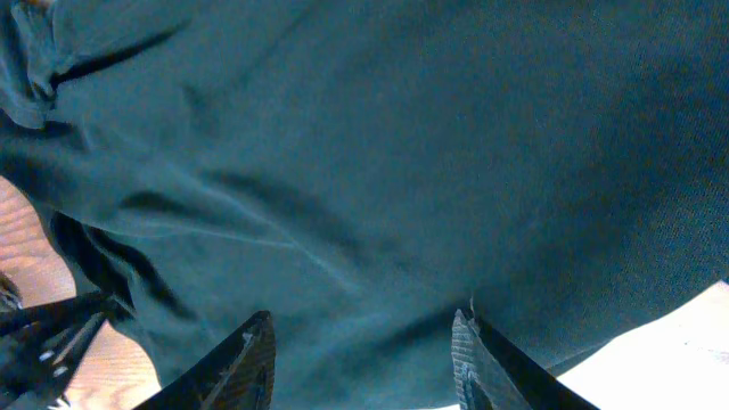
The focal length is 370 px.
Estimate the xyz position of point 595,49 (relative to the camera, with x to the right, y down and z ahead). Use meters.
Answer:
(0.104, -0.068, 0.162)

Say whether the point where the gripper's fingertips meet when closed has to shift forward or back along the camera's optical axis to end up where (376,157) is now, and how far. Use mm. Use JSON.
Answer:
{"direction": "forward", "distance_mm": 124}

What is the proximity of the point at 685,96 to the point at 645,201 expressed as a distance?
0.163ft

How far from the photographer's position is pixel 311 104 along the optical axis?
21.9cm

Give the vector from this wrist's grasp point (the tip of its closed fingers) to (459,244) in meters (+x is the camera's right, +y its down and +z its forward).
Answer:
(0.059, -0.010, 0.128)

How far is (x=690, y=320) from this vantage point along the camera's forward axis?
0.194 metres

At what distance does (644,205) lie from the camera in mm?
180

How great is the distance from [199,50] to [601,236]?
257mm

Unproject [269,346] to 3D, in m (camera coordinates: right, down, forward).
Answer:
(-0.023, 0.036, 0.092)

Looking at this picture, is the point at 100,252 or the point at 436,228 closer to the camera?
the point at 436,228

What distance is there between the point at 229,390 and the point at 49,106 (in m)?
0.347

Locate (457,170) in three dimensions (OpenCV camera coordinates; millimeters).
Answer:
(53, -18, 205)

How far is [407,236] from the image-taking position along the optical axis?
233 mm

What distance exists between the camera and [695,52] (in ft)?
0.496

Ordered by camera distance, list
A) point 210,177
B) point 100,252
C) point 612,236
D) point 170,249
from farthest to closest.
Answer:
point 100,252 → point 170,249 → point 210,177 → point 612,236

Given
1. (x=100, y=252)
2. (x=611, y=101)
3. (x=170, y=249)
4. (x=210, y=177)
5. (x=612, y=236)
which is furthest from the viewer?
(x=100, y=252)

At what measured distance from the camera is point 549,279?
20.9cm

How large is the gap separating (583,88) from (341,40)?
0.401ft

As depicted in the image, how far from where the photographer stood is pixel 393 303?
25.5cm

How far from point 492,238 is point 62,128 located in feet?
1.150

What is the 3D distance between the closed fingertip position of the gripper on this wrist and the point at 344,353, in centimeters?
21.5

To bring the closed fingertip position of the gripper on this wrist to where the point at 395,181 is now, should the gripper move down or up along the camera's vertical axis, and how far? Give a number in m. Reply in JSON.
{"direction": "up", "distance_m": 0.048}

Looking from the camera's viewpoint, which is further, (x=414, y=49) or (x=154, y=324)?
(x=154, y=324)

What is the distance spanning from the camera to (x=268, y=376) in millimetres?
92

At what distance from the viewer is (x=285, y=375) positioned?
1.062ft

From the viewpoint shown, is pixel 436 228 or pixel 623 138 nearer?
pixel 623 138

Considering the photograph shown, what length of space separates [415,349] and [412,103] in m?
0.172
